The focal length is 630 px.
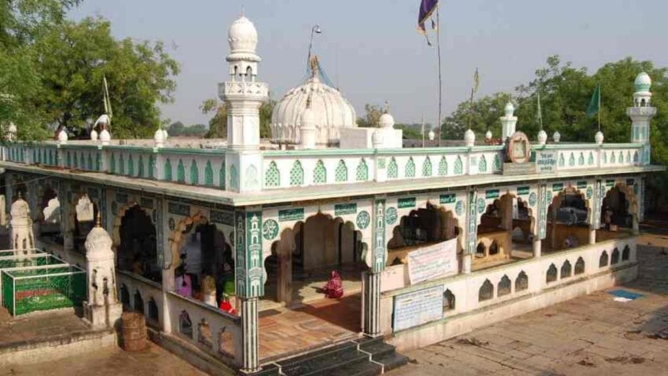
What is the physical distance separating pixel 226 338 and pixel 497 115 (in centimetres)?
4453

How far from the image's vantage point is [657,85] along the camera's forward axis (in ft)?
89.6

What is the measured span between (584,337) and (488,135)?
24.9 feet

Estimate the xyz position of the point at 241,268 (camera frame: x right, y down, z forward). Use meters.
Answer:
(-1.35, 1.18, 9.18)

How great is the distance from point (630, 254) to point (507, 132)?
5.05 meters

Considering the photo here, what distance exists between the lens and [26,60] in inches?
403

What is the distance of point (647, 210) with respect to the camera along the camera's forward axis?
29750mm

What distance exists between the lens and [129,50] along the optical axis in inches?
975

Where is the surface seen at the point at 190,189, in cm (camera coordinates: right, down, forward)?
(-216, 2, 945)

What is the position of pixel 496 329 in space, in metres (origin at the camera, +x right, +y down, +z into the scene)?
(3.34, 2.92, 12.95)

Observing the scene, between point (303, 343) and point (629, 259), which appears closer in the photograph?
point (303, 343)

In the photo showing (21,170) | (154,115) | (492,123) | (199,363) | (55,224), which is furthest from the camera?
(492,123)

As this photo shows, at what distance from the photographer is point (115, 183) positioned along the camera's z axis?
36.2ft

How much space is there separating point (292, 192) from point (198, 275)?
21.4ft

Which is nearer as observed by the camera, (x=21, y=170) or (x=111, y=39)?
(x=21, y=170)

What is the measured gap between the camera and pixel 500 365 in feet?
35.8

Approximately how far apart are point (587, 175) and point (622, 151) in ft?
6.61

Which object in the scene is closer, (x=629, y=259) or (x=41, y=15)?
(x=41, y=15)

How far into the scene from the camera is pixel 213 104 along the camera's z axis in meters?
42.4

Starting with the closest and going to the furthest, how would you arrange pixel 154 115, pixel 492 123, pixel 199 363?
pixel 199 363
pixel 154 115
pixel 492 123

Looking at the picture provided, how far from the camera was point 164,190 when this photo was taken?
974 cm

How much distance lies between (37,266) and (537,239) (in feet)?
35.5

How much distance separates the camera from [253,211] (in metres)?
9.11
